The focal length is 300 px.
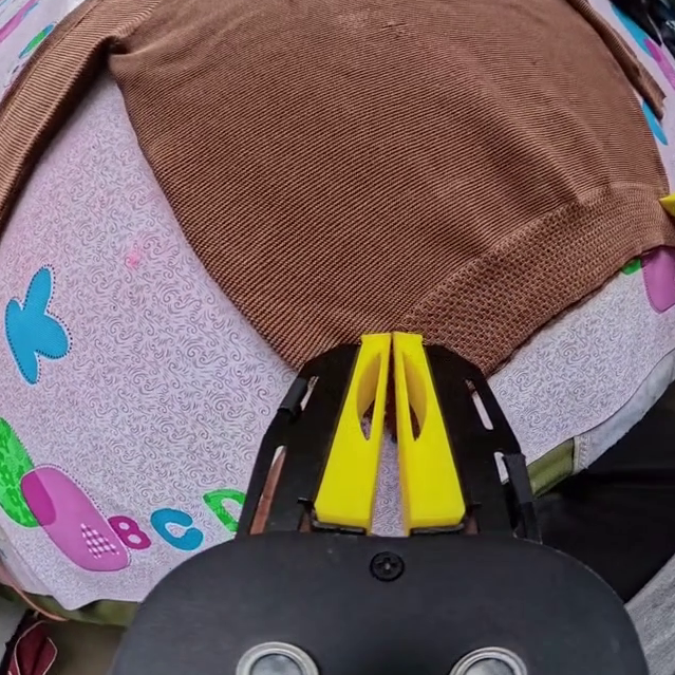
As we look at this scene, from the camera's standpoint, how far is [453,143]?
0.168 metres

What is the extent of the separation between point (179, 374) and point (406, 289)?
6.26 inches

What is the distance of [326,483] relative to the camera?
6.9 centimetres

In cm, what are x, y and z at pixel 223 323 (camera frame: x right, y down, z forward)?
(-7.2, -0.9, 18.1)

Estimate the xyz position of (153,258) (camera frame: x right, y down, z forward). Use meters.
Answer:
(-0.123, -0.052, 0.174)

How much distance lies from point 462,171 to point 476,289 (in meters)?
0.083

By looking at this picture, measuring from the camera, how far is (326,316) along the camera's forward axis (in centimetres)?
18.0

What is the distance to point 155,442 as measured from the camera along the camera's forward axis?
0.612 ft

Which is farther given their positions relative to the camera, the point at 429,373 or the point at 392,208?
the point at 392,208

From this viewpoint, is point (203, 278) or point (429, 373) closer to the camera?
point (429, 373)

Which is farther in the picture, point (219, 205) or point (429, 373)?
point (219, 205)

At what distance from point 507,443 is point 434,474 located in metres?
0.024

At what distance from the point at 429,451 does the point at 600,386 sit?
0.242m

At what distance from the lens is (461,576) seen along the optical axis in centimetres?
4.1

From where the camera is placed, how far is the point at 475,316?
186 mm

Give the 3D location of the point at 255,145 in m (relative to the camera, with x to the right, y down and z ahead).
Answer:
(-0.056, -0.121, 0.163)

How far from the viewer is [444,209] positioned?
17.5 cm

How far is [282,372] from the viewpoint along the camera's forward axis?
185mm

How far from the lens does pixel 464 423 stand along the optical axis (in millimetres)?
79

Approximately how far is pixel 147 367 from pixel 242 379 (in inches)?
2.76

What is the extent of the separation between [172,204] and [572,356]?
31.4 centimetres
